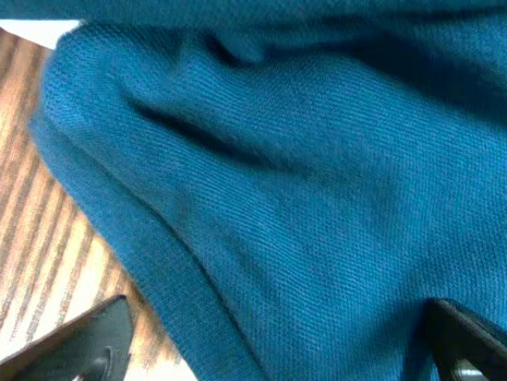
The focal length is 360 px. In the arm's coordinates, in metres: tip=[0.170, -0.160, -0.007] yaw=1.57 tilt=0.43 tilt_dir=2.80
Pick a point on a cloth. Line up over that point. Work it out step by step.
Cloth: pixel (335, 153)
Where the gripper would land: (285, 313)
Gap right in the picture ≈ 0.010 m
Gap up in the picture ≈ 0.043 m
Picture right, in the arm's axes = (cos(yaw), sin(yaw)) = (cos(1.57), sin(1.57)) = (0.001, 1.000)
Picture up, in the arm's axes = (-sin(yaw), cos(yaw)) = (-1.000, 0.001)
Move = gap right · picture right + gap up · picture up = 0.010 · (0.001, 1.000) + 0.043 · (-1.000, 0.001) = (-0.043, 0.010) m
Goal = tip + move = (0.170, -0.160) + (-0.043, 0.010) = (0.127, -0.150) m
Distance to move = √((-0.043)² + 0.010²) = 0.044 m
Lined up already (within 0.02 m)? 0.044 ≥ 0.02, so no
